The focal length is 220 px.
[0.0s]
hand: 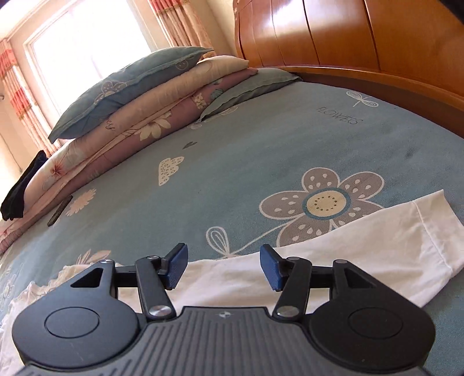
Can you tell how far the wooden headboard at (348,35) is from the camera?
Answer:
The camera is 35.0 centimetres from the wooden headboard at (348,35).
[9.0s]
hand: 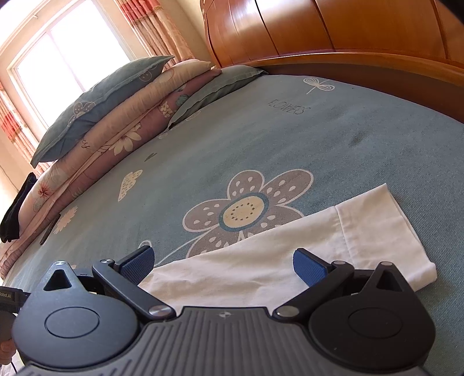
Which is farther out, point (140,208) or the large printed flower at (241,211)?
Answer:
Point (140,208) is more distant.
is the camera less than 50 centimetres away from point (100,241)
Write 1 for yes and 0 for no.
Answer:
1
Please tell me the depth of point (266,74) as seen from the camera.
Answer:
Roughly 68.6 centimetres from the viewpoint.
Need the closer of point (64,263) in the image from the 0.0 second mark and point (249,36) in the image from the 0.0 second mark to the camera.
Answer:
Looks like point (64,263) in the image from the 0.0 second mark.
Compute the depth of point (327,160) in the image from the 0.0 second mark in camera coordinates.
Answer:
The camera is 29.0 centimetres from point (327,160) in the image from the 0.0 second mark.
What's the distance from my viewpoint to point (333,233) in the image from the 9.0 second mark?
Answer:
Somewhere near 14.0 centimetres.
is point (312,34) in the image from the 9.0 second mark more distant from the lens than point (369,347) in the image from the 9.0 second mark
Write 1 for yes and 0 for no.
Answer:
1
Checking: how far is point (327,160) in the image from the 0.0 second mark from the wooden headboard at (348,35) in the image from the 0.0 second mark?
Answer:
approx 38.4 centimetres
